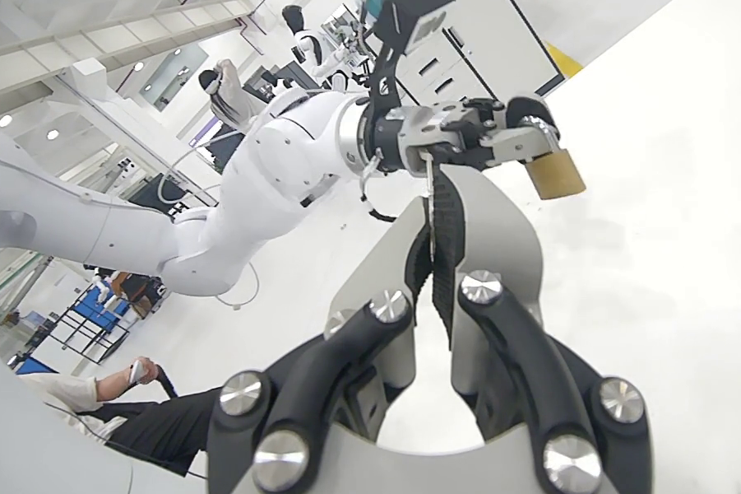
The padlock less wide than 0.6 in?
no

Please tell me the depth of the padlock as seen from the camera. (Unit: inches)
11.6

